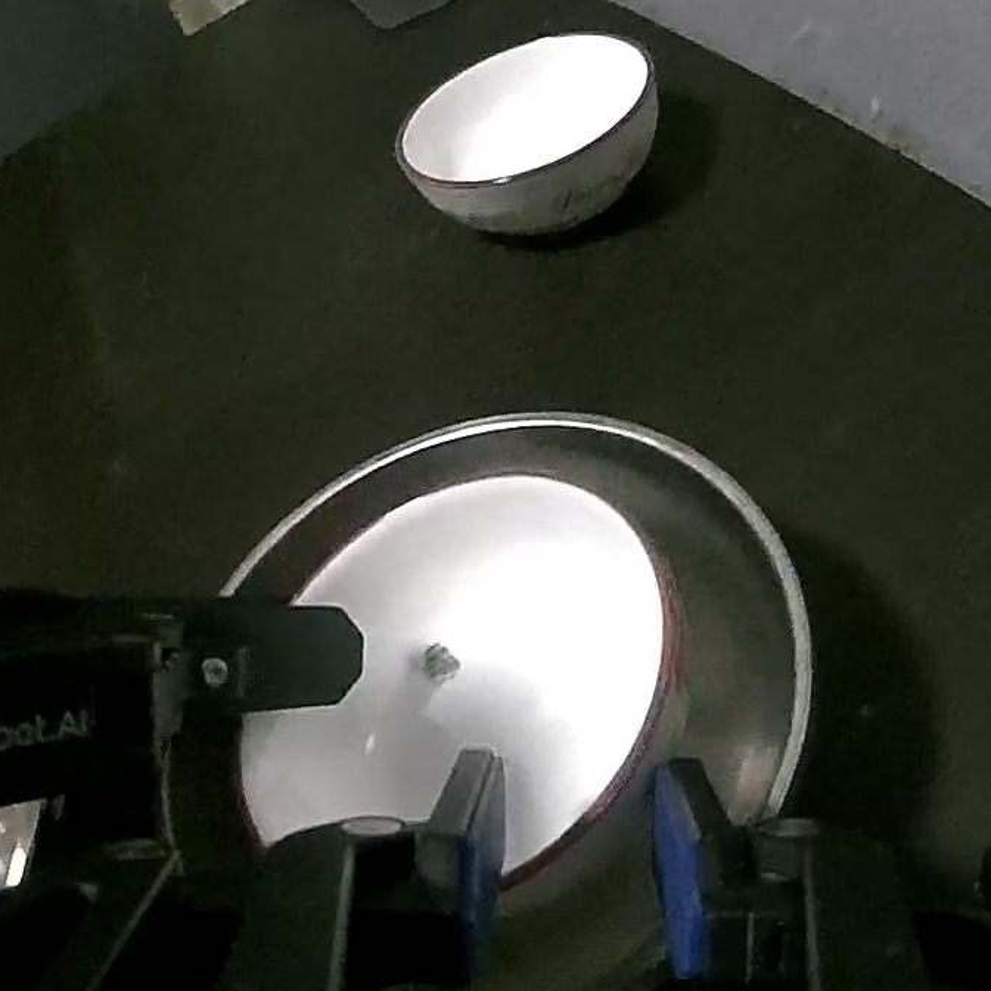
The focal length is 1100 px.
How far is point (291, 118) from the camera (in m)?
0.479
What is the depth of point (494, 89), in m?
0.363
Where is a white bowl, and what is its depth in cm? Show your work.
Location: (533, 129)
Opposite edges: (423, 196), (656, 80)
Span in the image = √((656 - 423)² + (196 - 80)²) = 260 px
Physical span ≈ 8.1 cm
Distance from the camera = focal length · physical span / span in the image = 1100 · 8.1 / 260 = 34.3 cm
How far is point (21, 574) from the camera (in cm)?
33.4
